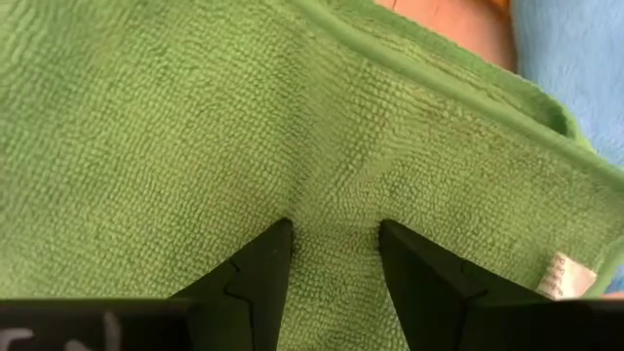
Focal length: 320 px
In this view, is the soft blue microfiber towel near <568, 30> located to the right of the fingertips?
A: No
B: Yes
B: Yes
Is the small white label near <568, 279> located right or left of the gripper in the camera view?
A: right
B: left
A: right
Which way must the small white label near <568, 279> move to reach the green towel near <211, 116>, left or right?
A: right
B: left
B: left
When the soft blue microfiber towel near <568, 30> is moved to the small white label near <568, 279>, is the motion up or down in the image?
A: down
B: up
A: down
